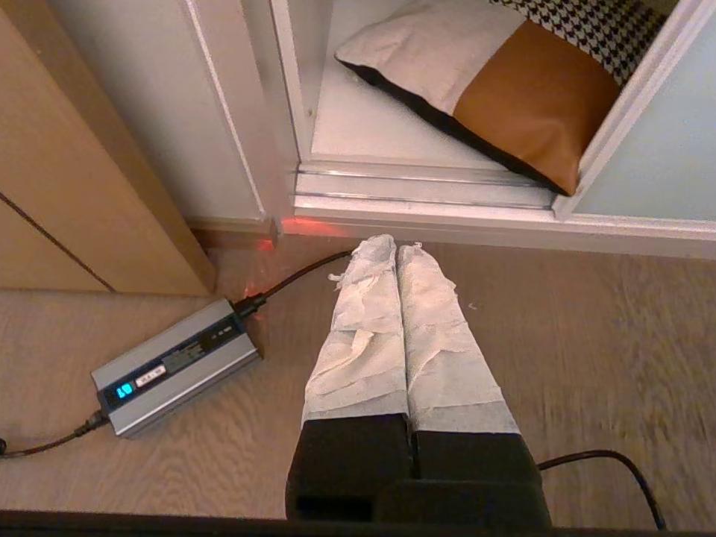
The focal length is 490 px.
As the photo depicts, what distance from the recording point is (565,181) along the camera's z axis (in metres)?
0.655

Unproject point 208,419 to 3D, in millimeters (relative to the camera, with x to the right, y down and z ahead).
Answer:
(-213, 214, 675)

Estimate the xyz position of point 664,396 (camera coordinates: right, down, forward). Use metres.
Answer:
(0.433, 0.182, 0.694)

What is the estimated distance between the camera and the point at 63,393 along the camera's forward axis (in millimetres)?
688

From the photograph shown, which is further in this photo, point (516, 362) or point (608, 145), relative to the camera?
point (516, 362)

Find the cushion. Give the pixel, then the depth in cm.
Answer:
(500,81), 67.8 cm

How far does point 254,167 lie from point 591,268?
0.545 m

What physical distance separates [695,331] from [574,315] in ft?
0.582

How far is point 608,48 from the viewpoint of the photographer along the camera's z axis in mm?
702

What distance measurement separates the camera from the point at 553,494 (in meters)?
0.636

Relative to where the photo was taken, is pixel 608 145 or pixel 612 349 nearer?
pixel 608 145

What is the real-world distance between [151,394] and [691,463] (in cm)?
73.0

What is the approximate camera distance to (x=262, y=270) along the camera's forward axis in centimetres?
77.4

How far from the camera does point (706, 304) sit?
29.69 inches

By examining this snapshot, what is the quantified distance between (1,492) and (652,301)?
97.7 cm

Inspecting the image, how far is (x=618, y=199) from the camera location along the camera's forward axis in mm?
698

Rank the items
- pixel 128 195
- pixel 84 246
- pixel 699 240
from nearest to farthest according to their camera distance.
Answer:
pixel 128 195, pixel 84 246, pixel 699 240

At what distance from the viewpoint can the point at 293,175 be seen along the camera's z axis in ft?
2.444
